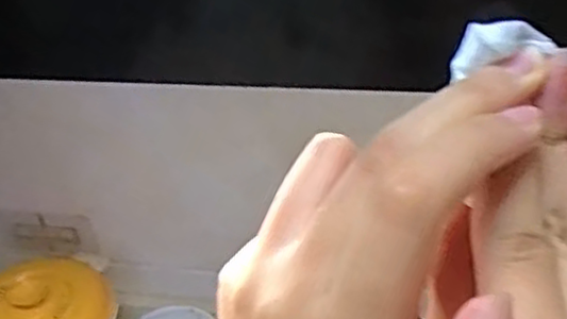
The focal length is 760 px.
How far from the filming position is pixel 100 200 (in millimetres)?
1049

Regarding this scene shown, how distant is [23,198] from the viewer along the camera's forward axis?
1065 mm

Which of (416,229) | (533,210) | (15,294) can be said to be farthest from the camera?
(15,294)

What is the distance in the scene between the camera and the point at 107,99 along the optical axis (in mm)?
948

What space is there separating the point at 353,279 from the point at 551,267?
2.03 inches

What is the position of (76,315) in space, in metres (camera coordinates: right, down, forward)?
(-0.260, 0.196, 0.954)

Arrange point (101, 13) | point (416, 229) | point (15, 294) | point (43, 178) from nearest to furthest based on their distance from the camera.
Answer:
point (416, 229) < point (101, 13) < point (15, 294) < point (43, 178)

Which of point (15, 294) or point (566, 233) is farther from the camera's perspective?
point (15, 294)

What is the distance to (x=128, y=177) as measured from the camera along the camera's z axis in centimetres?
103.2

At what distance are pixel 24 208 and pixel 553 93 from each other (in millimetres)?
987

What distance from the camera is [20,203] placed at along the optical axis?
42.13 inches

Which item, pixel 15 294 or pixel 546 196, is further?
pixel 15 294

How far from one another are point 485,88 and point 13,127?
884mm

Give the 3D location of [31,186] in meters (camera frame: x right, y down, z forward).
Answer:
(-0.346, 0.037, 1.049)

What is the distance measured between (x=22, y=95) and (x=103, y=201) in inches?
7.64

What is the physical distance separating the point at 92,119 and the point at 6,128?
114mm

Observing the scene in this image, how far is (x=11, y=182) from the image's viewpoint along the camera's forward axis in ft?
3.439

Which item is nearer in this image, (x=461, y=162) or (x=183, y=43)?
(x=461, y=162)

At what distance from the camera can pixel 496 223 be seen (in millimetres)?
184

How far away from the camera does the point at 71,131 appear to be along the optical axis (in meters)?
0.972

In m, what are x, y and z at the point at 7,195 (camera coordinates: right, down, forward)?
(-0.382, 0.050, 1.062)

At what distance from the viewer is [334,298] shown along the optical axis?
6.96 inches
